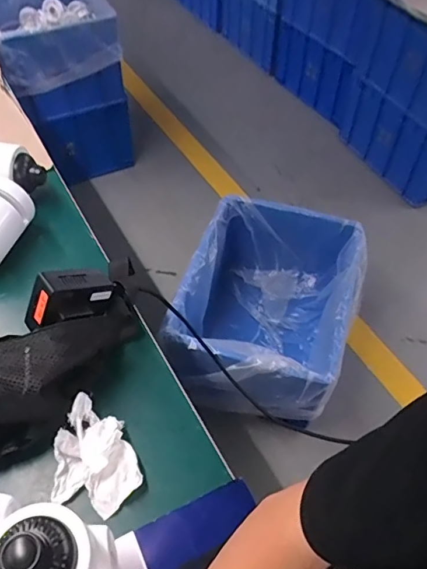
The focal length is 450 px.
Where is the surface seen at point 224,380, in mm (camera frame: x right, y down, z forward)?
(28, 236, 1099)

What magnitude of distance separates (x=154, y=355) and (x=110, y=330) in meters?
0.058

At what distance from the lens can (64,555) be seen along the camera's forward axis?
0.292 meters

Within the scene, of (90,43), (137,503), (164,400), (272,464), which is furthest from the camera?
(90,43)

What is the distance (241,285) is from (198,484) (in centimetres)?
115.2

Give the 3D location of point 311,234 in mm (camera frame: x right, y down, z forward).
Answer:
(292, -148, 1373)

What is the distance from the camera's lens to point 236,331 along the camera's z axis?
141.6cm

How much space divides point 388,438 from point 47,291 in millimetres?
329

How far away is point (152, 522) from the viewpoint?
0.404 m

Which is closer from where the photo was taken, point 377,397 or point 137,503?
point 137,503

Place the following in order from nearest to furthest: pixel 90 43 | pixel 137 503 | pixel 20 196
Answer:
pixel 137 503 → pixel 20 196 → pixel 90 43

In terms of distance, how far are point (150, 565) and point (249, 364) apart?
681mm

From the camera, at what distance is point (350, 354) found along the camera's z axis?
138.0 cm

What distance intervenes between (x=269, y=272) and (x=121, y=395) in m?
1.131

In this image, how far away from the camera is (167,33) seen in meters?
1.773

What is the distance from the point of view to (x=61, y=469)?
16.37 inches

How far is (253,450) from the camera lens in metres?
1.217

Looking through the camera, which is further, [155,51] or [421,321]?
[155,51]

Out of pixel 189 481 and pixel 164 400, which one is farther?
pixel 164 400

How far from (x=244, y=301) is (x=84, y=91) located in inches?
33.88

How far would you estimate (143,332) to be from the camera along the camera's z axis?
526 millimetres

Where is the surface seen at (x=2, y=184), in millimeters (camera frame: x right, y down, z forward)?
(-264, -124, 568)

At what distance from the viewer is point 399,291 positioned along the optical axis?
5.154ft
